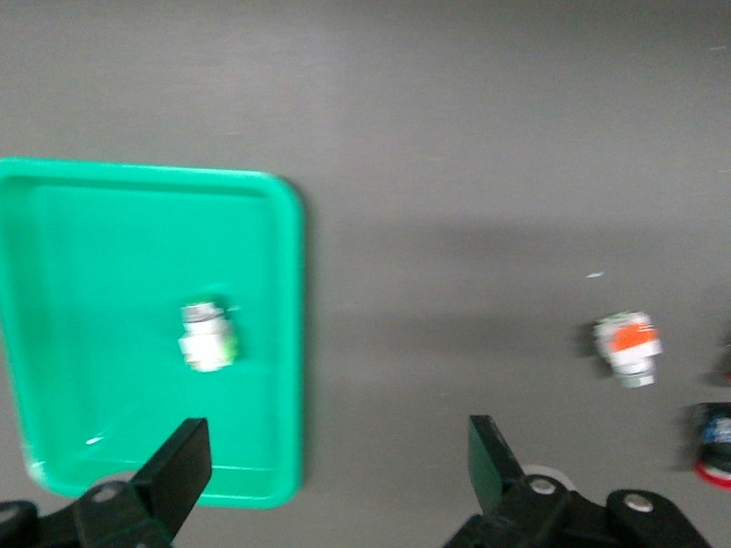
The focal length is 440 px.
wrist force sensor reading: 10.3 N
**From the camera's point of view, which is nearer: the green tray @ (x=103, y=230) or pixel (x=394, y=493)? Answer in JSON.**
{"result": "green tray @ (x=103, y=230)"}

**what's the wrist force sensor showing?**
10.3 N

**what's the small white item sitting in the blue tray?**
the tray is actually green, and the item in it looks like a small white bottle-shaped thing with a bit of green on it.

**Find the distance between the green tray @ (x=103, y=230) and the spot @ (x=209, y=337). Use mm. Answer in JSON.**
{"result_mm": 136}

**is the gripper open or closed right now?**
it's open

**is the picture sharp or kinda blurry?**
a bit blurry

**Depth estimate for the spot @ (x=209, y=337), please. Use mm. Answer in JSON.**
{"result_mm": 382}

